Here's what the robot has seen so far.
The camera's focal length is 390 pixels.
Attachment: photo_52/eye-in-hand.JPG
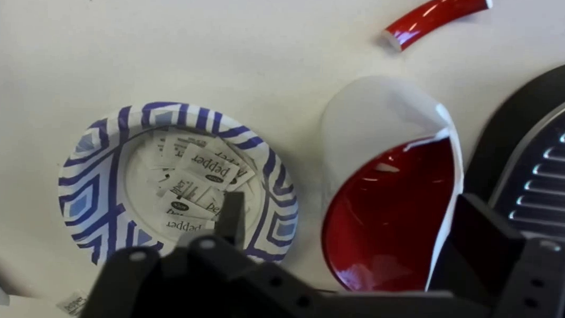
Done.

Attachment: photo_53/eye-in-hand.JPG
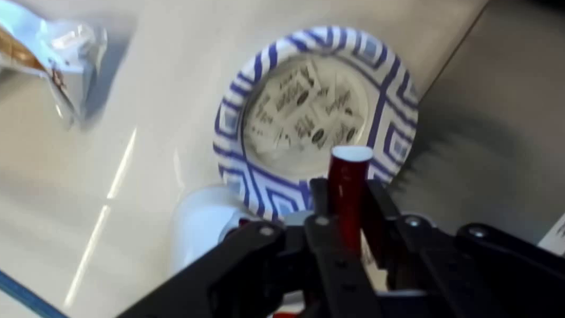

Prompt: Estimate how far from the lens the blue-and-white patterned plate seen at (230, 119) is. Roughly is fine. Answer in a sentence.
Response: The blue-and-white patterned plate seen at (230, 119) appears at a camera distance of 25 centimeters.

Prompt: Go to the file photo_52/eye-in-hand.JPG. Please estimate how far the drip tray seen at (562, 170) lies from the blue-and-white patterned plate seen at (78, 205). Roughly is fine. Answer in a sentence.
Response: The estimated distance from the blue-and-white patterned plate seen at (78, 205) to the drip tray seen at (562, 170) is 29 centimeters.

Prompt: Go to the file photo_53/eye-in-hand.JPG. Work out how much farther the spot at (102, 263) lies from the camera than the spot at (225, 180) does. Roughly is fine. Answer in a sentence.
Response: The spot at (102, 263) is more remote from the camera than the spot at (225, 180) by 5 centimeters.

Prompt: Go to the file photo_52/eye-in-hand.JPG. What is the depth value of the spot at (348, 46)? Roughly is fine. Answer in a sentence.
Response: The depth at the spot at (348, 46) is 23 centimeters.

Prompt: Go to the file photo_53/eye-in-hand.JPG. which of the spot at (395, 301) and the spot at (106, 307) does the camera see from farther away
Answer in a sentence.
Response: For the spot at (395, 301) versus the spot at (106, 307), the deeper object is the spot at (106, 307).

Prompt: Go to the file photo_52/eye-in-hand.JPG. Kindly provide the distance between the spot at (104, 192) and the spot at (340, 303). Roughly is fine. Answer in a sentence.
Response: The segment joining the spot at (104, 192) and the spot at (340, 303) has a length of 22 centimeters.

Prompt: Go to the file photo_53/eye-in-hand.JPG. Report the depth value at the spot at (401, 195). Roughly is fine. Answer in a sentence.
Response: Relative to the camera, the spot at (401, 195) sits at a depth of 31 centimeters.

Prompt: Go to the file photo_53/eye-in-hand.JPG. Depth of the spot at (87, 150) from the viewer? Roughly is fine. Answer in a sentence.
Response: In camera coordinates, the spot at (87, 150) has a depth of 27 centimeters.

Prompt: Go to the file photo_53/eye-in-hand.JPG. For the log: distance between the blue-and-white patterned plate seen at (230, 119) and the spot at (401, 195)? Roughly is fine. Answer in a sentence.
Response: The actual distance between the blue-and-white patterned plate seen at (230, 119) and the spot at (401, 195) is close to 15 centimeters.

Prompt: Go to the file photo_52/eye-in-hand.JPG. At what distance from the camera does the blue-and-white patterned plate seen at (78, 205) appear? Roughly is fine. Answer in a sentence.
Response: The estimated depth of the blue-and-white patterned plate seen at (78, 205) from the camera is 24 centimeters.

